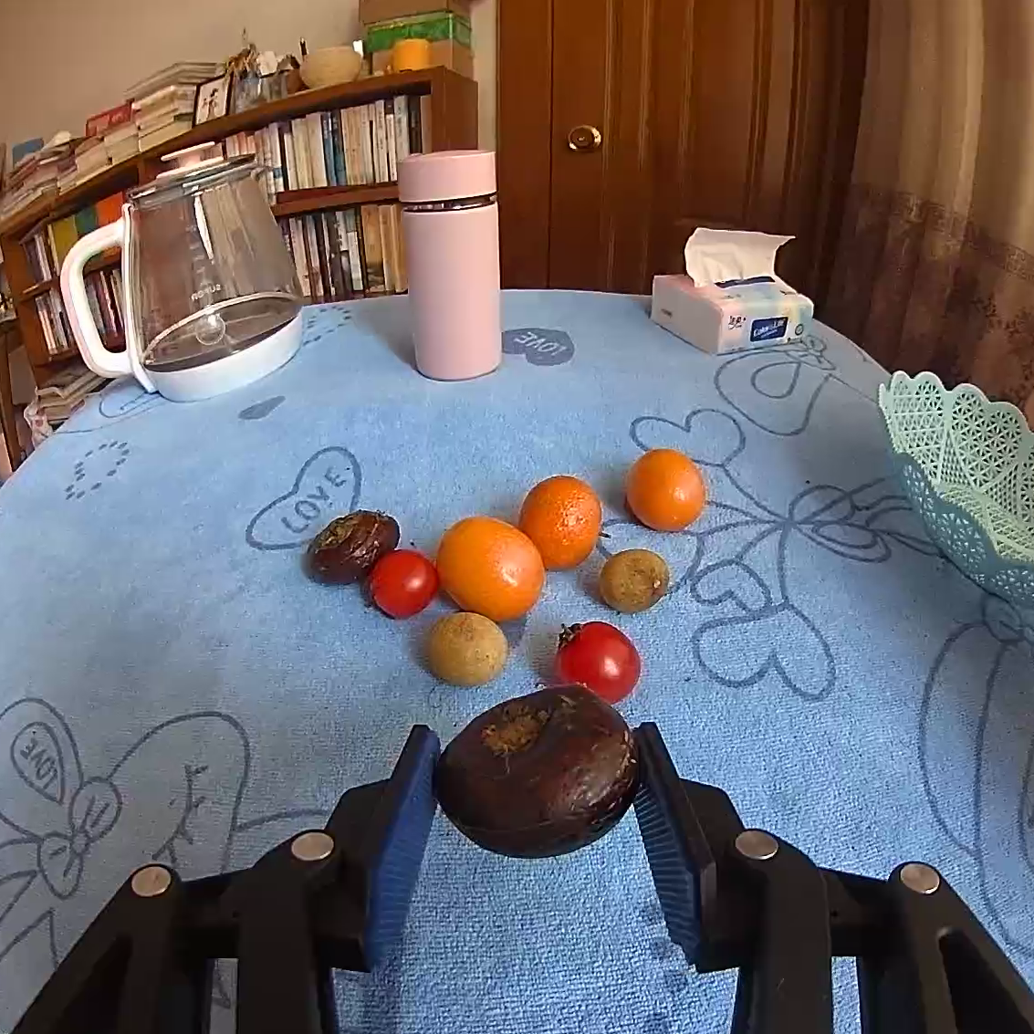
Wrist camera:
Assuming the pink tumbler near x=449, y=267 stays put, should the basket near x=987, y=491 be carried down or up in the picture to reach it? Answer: up
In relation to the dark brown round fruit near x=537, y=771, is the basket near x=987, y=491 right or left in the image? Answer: right
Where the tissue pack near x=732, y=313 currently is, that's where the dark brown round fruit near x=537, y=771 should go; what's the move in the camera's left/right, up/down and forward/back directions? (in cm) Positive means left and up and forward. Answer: (-16.0, 25.9, 29.7)
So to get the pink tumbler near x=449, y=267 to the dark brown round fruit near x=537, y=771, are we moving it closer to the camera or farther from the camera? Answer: closer
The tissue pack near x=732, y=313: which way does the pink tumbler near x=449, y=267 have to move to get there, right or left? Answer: right
